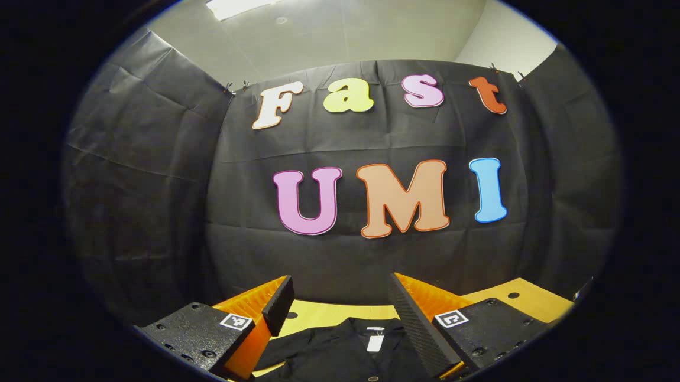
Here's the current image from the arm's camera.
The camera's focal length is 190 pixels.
<question>what depth is point (400, 239) at
Use millimetres.</question>
<answer>613</answer>
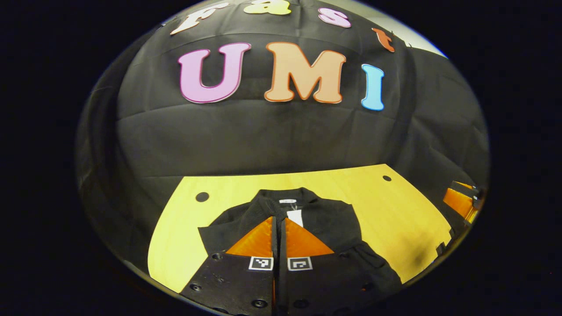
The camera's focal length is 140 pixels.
<question>what depth is point (223, 205) at
Use millimetres.</question>
<answer>388</answer>
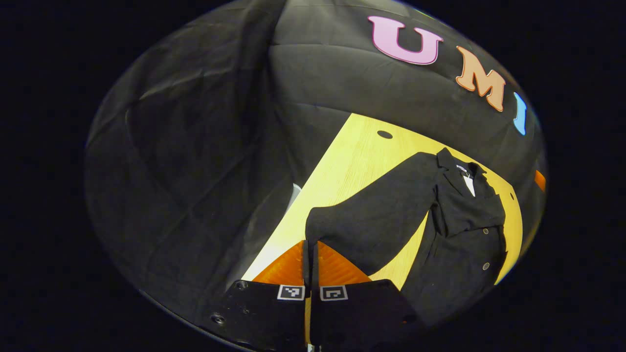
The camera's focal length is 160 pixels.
<question>what depth is point (408, 237) at
Use millimetres.</question>
<answer>185</answer>
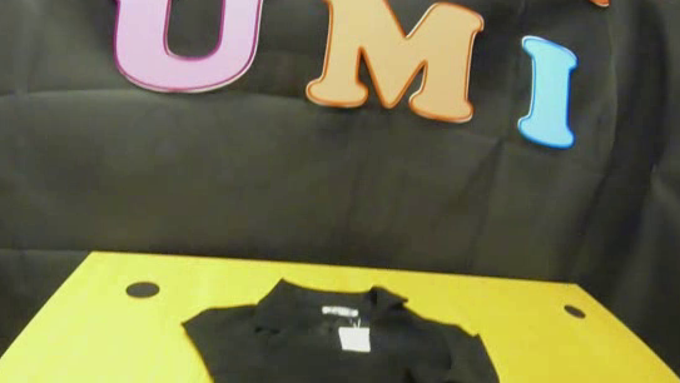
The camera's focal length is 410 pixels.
<question>what depth is point (82, 108) at
Use millimetres.</question>
<answer>599</answer>
